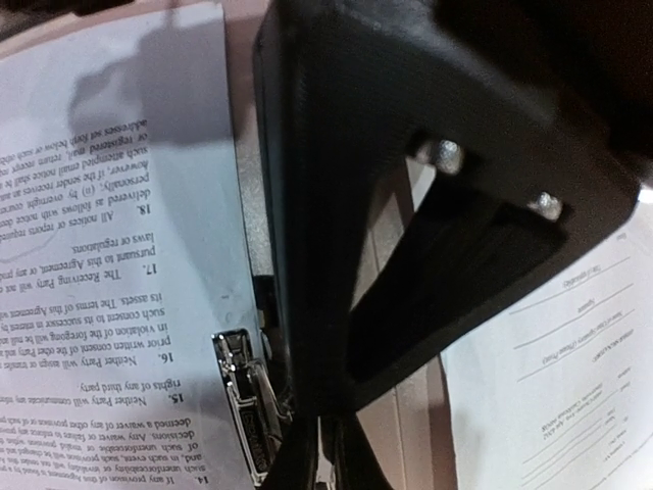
closest to cam between the spot at pixel (44, 175) and the spot at pixel (607, 118)?

the spot at pixel (607, 118)

how far the spot at pixel (127, 208) from the spot at pixel (607, 118)

roughly 4.5 inches

How far from the camera would you say the spot at pixel (216, 461) is?

roughly 3.7 inches

For the log: distance between the spot at pixel (216, 461) and the spot at pixel (207, 162)?

roughly 3.7 inches

How far does the camera sit from the spot at pixel (127, 208)?

roughly 3.7 inches

Along the viewing direction, how far away is the spot at pixel (207, 162)?

roughly 3.8 inches

i need the depth for the spot at pixel (81, 369)

roughly 3.5 inches

